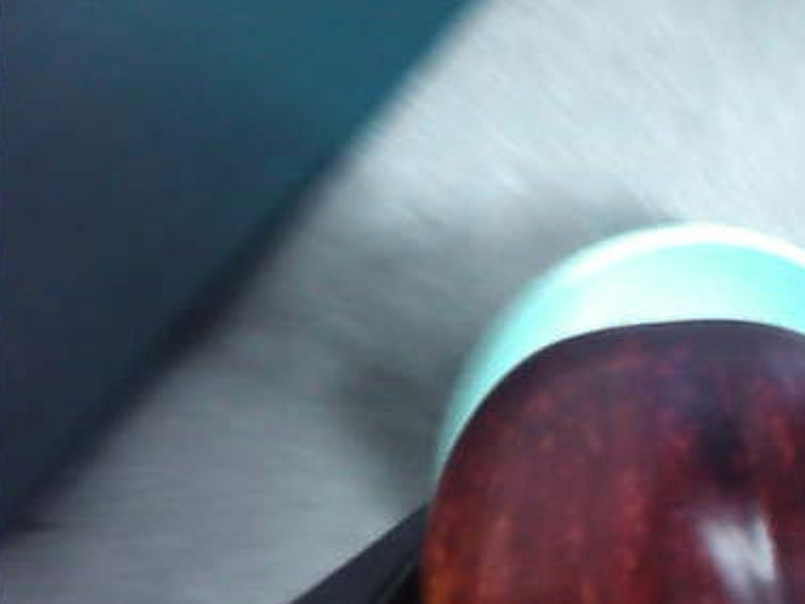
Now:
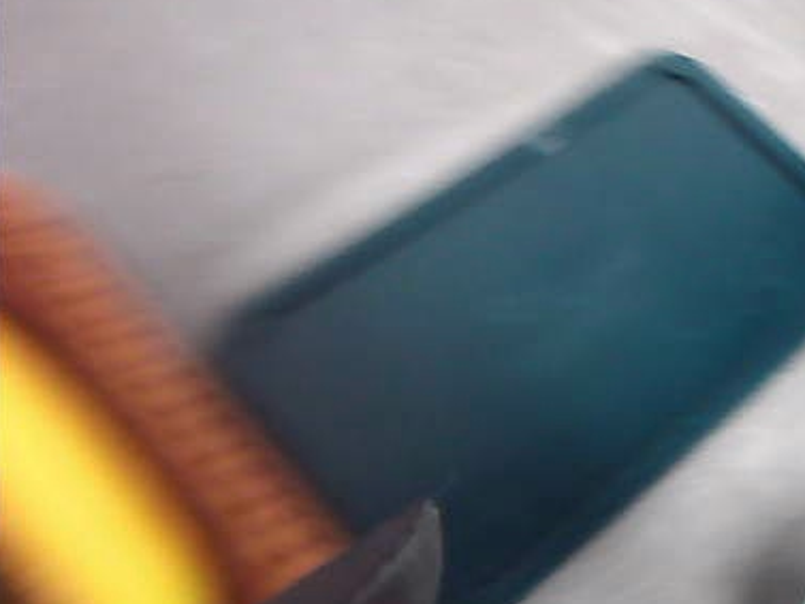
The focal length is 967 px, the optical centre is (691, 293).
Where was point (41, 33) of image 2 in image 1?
out of view
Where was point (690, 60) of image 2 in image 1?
out of view
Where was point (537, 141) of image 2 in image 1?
out of view
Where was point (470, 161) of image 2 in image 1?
out of view
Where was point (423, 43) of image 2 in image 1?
out of view
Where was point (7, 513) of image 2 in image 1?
out of view
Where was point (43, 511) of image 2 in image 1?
out of view
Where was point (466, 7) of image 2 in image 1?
out of view
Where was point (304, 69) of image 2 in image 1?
out of view
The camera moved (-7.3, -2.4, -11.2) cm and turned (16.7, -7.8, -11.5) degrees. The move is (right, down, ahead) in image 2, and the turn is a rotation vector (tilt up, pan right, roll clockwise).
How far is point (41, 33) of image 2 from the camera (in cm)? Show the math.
Match in image 1: out of view, so can't triangulate
Depth ≈ 44.2 cm
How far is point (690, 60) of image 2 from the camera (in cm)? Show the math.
Match in image 1: out of view, so can't triangulate
Depth ≈ 49.8 cm
